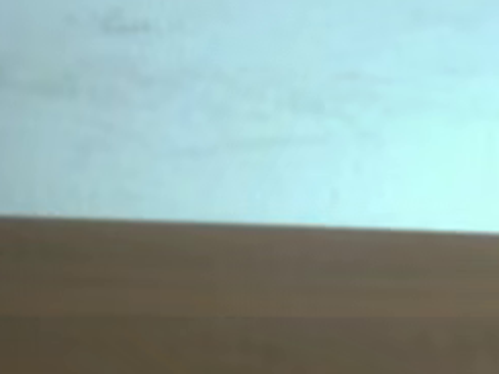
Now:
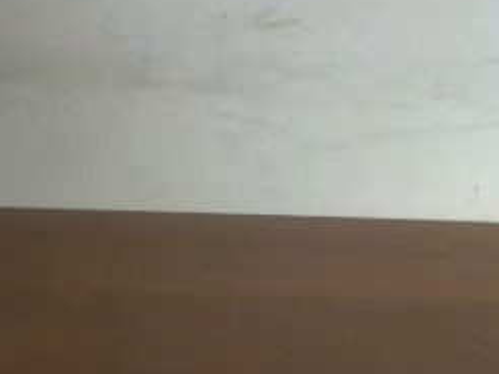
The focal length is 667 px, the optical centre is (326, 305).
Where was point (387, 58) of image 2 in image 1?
[242, 68]
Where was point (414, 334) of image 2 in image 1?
[264, 357]
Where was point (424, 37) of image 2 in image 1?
[278, 49]
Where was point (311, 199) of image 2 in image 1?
[168, 205]
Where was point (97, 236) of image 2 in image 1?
out of view
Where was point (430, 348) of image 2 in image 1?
[279, 372]
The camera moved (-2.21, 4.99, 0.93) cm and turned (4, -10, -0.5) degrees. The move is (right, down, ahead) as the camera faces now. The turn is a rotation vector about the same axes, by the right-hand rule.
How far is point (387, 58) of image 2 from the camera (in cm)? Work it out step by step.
In image 1: (242, 68)
Lens distortion: small
With the camera's turn undone = (242, 68) rotated by (-4, 10, 0.5) degrees = (361, 120)
Disparity in y = 120 - 58 = 62 px
Pixels from centre = 120 - 305 = -185 px
Depth = (focal length × move down - pixels from centre × move ahead) / disparity = (667 × 4.99 - (-185) × 0.93) / 62 = (3328.33 - (-172.05)) / 62 = 3500.38 / 62 = 56.5 cm
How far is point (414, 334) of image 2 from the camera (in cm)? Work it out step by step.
In image 1: (264, 357)
Lens distortion: small
With the camera's turn undone = (264, 357) rotated by (-4, 10, 0.5) degrees = (380, 404)
Disparity in y = 404 - 334 = 70 px
Pixels from centre = 404 - 305 = 99 px
Depth = (focal length × move down - pixels from centre × move ahead) / disparity = (667 × 4.99 - 99 × 0.93) / 70 = (3328.33 - 92.07) / 70 = 3236.26 / 70 = 46.2 cm
